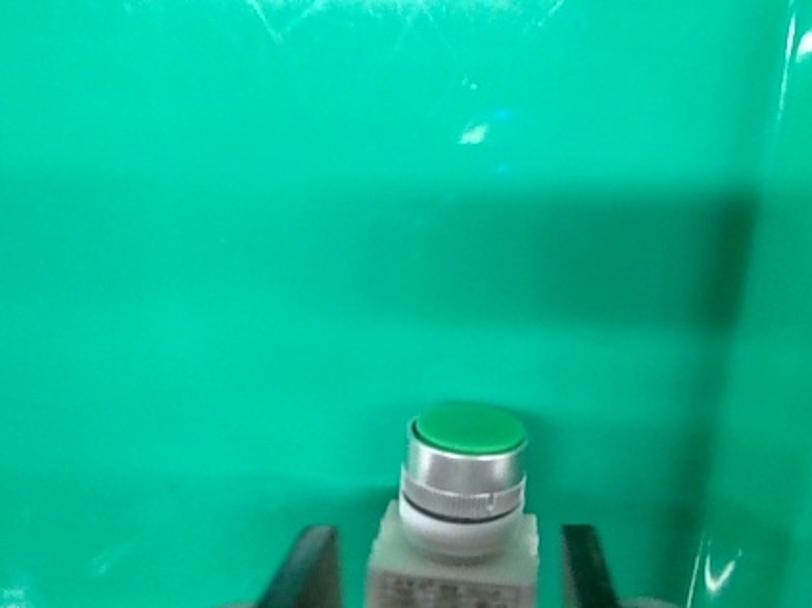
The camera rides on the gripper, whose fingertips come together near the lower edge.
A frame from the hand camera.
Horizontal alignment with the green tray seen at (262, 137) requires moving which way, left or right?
For the green tray seen at (262, 137), it's left.
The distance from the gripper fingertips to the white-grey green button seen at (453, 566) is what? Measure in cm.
I estimate 1.5 cm.
